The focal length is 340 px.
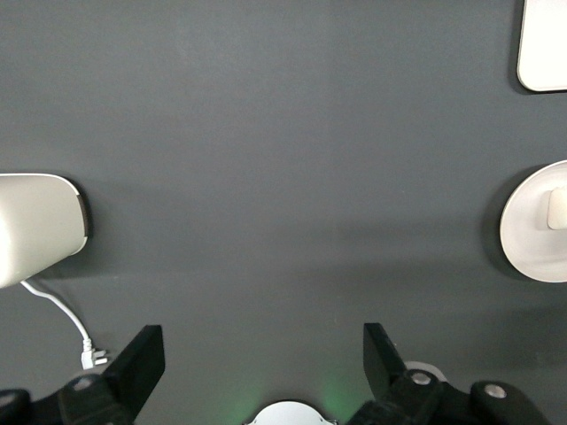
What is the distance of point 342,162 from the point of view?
1.735 feet

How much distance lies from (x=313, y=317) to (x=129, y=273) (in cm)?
32.5

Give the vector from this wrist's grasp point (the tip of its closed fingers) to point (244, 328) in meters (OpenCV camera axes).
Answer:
(-0.063, 0.135, 0.442)

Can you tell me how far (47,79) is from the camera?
51.0 centimetres

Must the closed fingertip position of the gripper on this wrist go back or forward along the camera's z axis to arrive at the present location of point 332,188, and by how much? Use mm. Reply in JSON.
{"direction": "forward", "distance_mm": 375}

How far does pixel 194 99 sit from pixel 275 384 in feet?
1.692

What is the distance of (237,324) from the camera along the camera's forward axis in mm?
605

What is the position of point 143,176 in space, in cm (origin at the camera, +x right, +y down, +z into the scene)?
(-22.7, -6.3, 54.3)

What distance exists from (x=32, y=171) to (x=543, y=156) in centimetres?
80.1

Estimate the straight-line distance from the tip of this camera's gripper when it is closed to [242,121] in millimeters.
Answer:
413

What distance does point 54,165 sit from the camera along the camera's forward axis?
0.542m

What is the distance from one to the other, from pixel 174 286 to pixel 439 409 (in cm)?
54.9

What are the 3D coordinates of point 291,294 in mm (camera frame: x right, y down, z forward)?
(10, 133, 587)

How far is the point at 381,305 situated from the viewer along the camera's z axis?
1.925ft

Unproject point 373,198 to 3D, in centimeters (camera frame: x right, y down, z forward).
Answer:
(13.7, -2.8, 54.1)

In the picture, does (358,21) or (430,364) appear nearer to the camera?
(358,21)

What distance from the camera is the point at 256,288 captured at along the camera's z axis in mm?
586

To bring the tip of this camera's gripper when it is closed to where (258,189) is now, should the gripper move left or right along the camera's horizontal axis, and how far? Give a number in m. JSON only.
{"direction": "left", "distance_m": 0.034}

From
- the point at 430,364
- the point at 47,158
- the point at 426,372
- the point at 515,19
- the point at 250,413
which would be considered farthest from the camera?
the point at 250,413

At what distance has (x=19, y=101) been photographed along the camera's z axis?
519 mm

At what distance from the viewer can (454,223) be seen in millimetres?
549

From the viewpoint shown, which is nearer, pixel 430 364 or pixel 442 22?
pixel 442 22

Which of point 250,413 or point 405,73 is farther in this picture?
point 250,413

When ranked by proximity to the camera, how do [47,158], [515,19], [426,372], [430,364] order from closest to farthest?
[426,372] → [515,19] → [47,158] → [430,364]

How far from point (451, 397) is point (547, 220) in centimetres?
55.9

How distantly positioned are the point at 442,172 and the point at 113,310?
0.601 metres

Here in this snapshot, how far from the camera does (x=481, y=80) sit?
1.620 feet
